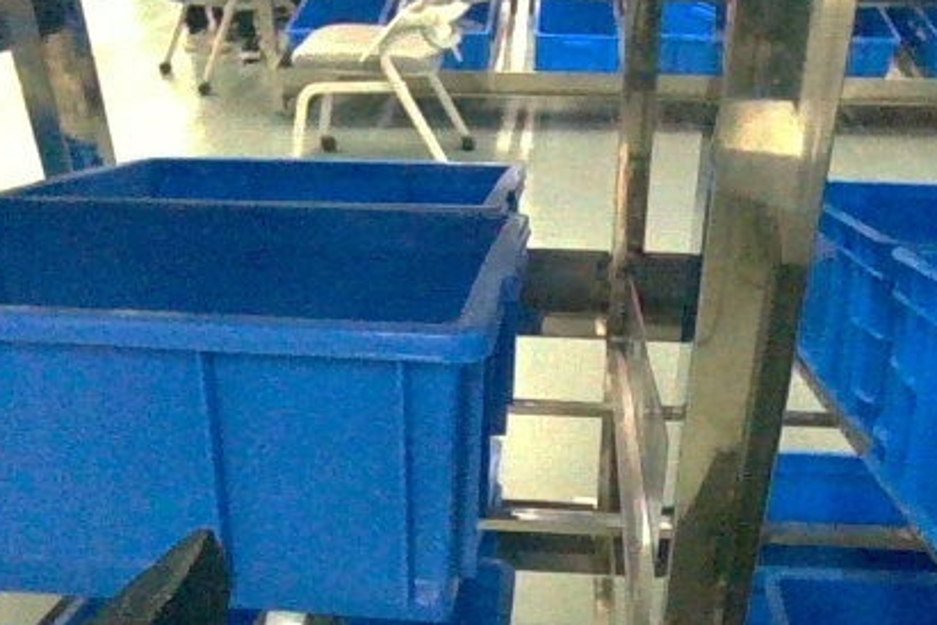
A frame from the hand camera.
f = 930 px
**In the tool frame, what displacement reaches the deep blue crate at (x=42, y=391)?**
left by 254 millimeters, down by 182 millimeters and forward by 314 millimeters

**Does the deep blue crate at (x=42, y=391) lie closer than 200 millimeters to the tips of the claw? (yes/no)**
no

